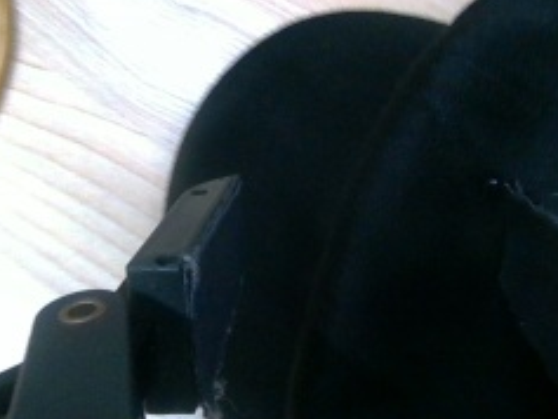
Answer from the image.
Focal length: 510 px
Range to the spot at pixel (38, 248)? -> That's 6.6 inches.
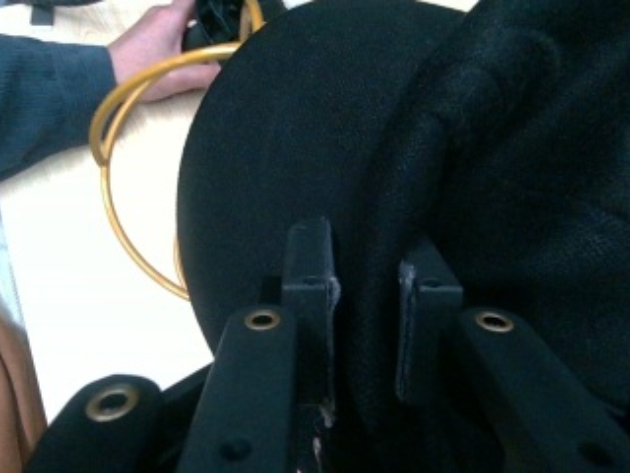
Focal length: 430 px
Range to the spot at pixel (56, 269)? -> That's 14.5 inches.
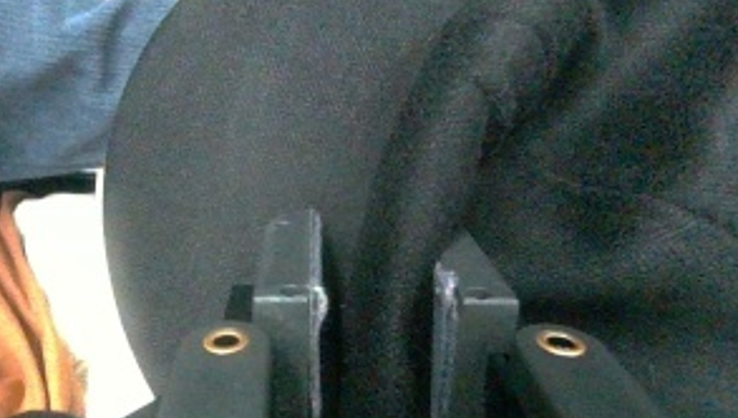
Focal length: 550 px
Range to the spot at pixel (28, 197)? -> That's 15.3 inches.
